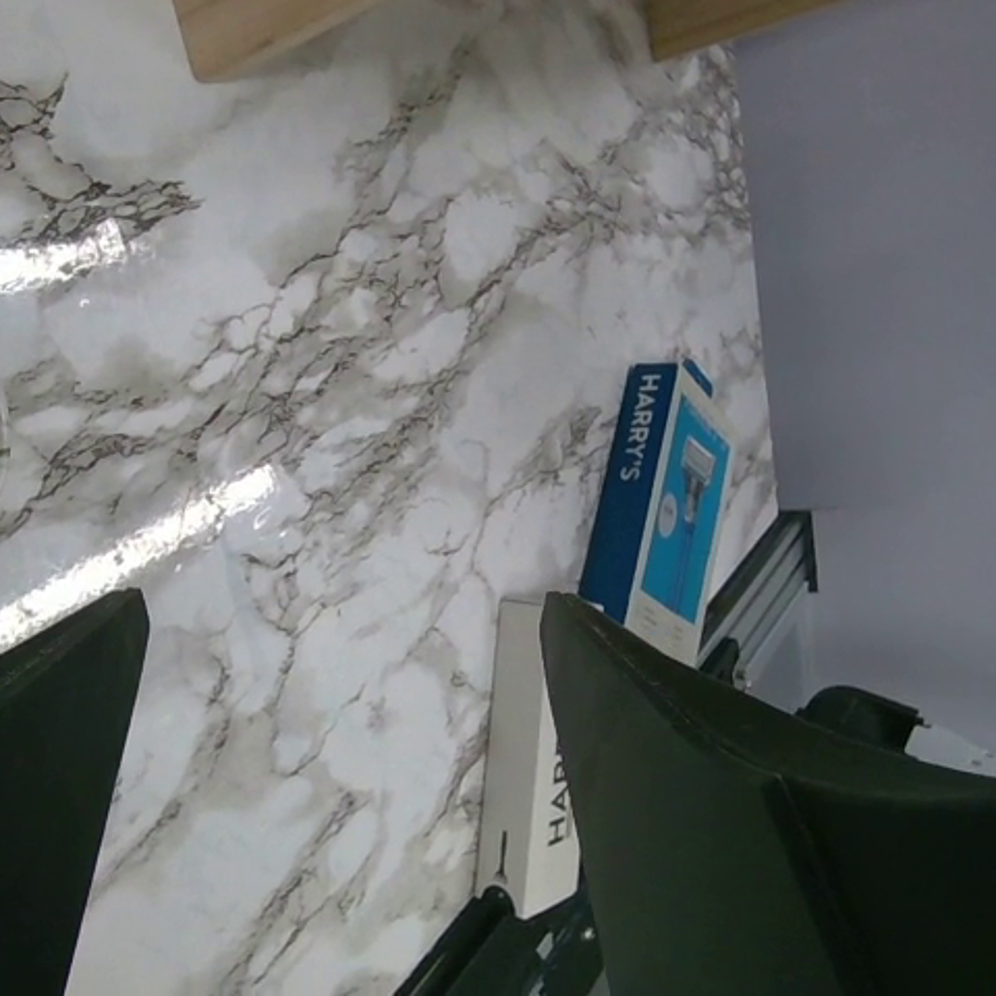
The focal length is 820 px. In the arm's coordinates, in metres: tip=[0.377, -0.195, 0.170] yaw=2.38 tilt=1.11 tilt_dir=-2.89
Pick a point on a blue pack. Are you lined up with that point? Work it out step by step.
Blue pack: at (669, 465)
Where the gripper would land if it went straight down: (9, 565)
Error right in the image ≈ 0.396 m
Error up in the image ≈ 0.041 m
Image right, in the arm's axes = (cos(yaw), sin(yaw)) = (cos(2.38), sin(2.38)) = (-0.724, 0.690)
Image up, in the arm's axes = (-sin(yaw), cos(yaw)) = (-0.690, -0.724)
Move = error right × image right + error up × image up = 0.396 × (-0.724, 0.690) + 0.041 × (-0.690, -0.724) = (-0.315, 0.244) m
Target = tip + move = (0.377, -0.195) + (-0.315, 0.244) = (0.062, 0.049) m
Length of the move = √((-0.315)² + 0.244²) = 0.398 m
Lined up (within 0.02 m)? 0.398 ≥ 0.02, so no
